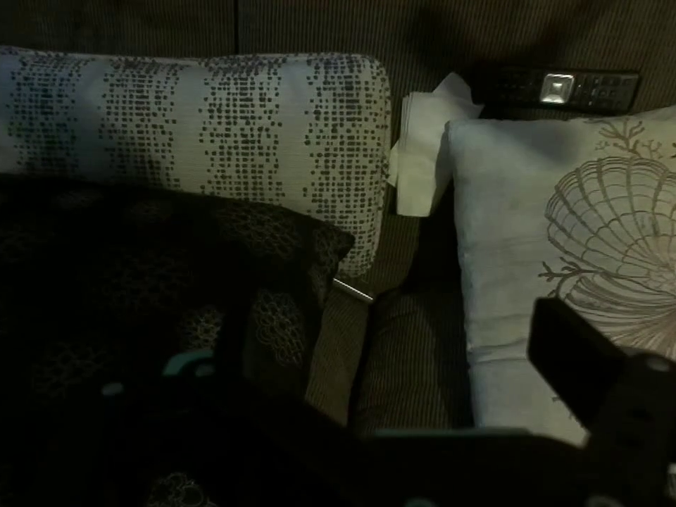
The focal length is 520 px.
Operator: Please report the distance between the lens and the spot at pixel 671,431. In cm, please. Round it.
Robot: 9 centimeters
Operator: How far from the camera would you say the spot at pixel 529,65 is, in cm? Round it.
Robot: 67 centimeters
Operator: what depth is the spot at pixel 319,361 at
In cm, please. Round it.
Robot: 66 centimeters
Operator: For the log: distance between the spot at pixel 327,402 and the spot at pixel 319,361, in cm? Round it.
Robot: 5 centimeters
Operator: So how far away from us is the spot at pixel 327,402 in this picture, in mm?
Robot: 641 millimeters
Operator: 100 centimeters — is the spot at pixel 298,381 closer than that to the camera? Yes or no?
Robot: yes
